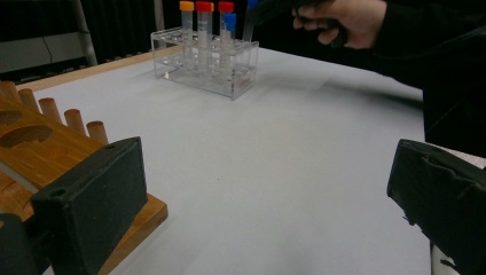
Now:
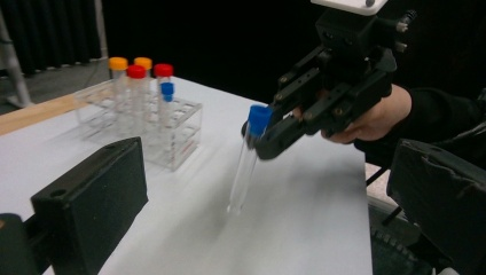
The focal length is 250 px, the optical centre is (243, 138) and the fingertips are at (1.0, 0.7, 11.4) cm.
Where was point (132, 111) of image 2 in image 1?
[198, 45]
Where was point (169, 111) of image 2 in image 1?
[231, 40]
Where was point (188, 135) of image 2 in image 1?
[246, 70]
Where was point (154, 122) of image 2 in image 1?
[217, 53]
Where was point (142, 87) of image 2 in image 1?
[208, 20]
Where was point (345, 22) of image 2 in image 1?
out of view
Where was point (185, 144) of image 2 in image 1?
[243, 78]
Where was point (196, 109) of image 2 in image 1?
[253, 46]
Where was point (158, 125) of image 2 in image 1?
[221, 54]
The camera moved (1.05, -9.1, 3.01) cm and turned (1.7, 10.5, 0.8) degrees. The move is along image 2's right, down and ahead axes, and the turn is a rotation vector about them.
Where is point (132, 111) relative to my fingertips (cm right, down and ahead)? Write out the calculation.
Match in image 1: (198, 45)
Lens distortion: small
Without the rotation = (198, 45) rotated by (-1.7, -10.5, -0.8) degrees = (148, 50)
Shift in y = 50 - 111 = -61 px
Pixels from centre = 50 - 138 = -88 px
Depth = (focal length × move down - pixels from centre × move ahead) / shift = (250 × (-9.1) - (-88) × 3.01) / (-61) = (-2275 - (-264.88)) / (-61) = -2010.12 / (-61) = 33.0 cm
Right of the camera = (x - centre x) × depth / focal length = (132 - 243) × 33.0 / 250 = -14.7 cm
Down from the camera = (y - centre y) × depth / focal length = (111 - 138) × 33.0 / 250 = -3.6 cm
From the fingertips = (right, down, depth) - fingertips = (-14.7, -3.6, 33.0) - (1.0, 0.7, 11.4) = (-15.7, -4.3, 21.6) cm
Would closing now pinch that exact spot? no
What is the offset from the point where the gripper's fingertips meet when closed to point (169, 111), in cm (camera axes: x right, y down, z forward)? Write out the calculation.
Match in image 1: (231, 40)
Lens distortion: small
Without the rotation = (231, 40) rotated by (-1.7, -10.5, -0.8) degrees = (183, 47)
Shift in y = 47 - 111 = -64 px
Pixels from centre = 47 - 138 = -91 px
Depth = (focal length × move down - pixels from centre × move ahead) / shift = (250 × (-9.1) - (-91) × 3.01) / (-64) = (-2275 - (-273.91)) / (-64) = -2001.09 / (-64) = 31.3 cm
Right of the camera = (x - centre x) × depth / focal length = (169 - 243) × 31.3 / 250 = -9.3 cm
Down from the camera = (y - centre y) × depth / focal length = (111 - 138) × 31.3 / 250 = -3.4 cm
From the fingertips = (right, down, depth) - fingertips = (-9.3, -3.4, 31.3) - (1.0, 0.7, 11.4) = (-10.3, -4.1, 19.9) cm
Would closing now pinch that exact spot? no
